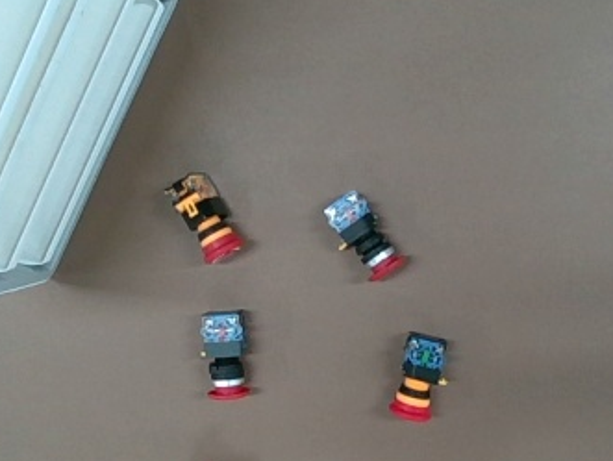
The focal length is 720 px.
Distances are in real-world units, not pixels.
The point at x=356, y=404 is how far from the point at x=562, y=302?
20.9 centimetres
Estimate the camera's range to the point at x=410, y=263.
64.3 centimetres
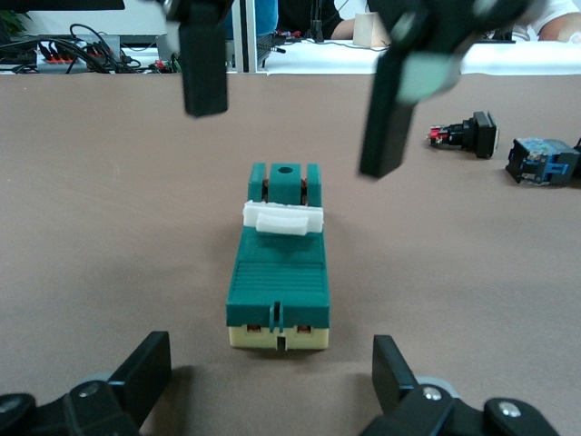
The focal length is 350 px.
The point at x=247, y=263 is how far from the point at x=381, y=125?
8.5 centimetres
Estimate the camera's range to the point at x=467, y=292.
18.8 centimetres
